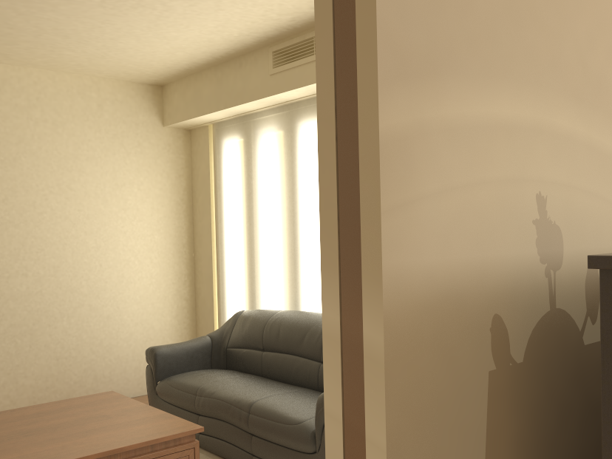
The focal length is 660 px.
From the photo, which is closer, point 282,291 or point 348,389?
point 348,389

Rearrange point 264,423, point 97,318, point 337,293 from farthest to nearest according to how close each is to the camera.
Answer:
point 97,318 → point 264,423 → point 337,293

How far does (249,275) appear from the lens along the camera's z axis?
233 inches

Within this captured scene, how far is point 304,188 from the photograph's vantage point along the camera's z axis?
530 centimetres

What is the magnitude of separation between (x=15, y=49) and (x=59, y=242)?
5.43 ft

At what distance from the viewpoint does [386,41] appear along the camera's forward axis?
0.79 m

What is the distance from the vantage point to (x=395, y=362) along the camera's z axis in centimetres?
79

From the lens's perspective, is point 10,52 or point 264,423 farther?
point 10,52

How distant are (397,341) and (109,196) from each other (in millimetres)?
5685

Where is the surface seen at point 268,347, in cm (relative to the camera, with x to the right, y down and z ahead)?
(-29, 90, 499)

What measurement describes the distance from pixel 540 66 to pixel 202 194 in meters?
5.69

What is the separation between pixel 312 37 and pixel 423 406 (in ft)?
14.0

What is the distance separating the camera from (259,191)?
227 inches

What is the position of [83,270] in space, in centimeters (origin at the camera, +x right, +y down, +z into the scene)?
(-201, 37, 594)

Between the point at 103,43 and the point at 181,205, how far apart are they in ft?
6.47

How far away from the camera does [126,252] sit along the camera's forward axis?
20.4 ft

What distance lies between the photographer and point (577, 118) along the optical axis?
3.56 ft

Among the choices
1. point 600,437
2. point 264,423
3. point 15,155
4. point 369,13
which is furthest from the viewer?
point 15,155

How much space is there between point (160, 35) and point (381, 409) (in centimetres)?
455

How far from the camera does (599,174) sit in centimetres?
113

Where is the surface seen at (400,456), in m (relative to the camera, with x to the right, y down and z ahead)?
(0.11, 0.28, 0.79)

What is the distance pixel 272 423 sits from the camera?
3951 mm
